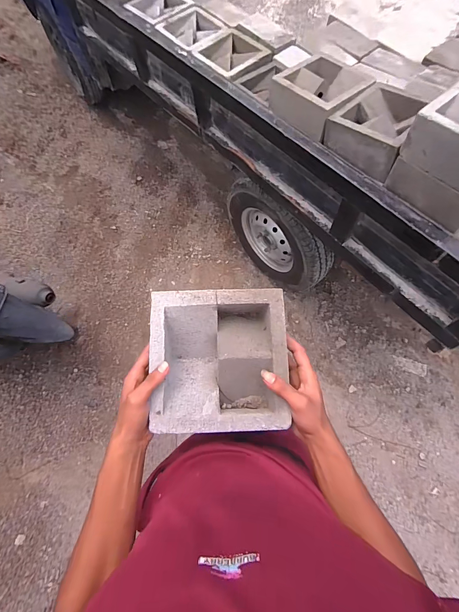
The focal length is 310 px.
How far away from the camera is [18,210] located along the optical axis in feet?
6.227

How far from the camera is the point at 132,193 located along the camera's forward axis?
192.4 centimetres

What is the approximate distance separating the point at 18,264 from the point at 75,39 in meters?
1.225

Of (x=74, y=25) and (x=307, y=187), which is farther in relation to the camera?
(x=74, y=25)

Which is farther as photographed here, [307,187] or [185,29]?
[185,29]

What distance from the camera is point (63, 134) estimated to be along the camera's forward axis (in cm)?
209.2

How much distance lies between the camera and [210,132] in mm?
1167

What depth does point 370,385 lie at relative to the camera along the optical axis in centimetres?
146.9

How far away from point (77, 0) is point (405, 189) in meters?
1.605

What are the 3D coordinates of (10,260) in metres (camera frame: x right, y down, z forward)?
(-1.260, -0.260, 1.774)

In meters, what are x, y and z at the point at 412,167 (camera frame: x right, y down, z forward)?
(0.404, -0.306, 0.682)

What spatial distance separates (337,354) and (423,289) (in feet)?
2.433

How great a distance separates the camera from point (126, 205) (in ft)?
6.195

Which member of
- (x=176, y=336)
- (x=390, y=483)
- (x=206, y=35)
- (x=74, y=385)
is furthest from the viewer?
(x=74, y=385)

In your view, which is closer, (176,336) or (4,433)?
(176,336)

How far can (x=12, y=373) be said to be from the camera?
1509 millimetres

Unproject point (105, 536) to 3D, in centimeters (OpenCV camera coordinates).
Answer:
(-15.5, 28.9, 38.7)

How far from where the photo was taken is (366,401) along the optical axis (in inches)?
56.52

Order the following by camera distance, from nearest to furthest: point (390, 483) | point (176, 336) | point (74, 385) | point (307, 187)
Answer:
point (176, 336), point (307, 187), point (390, 483), point (74, 385)

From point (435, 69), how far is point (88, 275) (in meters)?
1.699

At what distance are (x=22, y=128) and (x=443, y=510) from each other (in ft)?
10.271

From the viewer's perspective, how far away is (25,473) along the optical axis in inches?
51.85

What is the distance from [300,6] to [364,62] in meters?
0.730
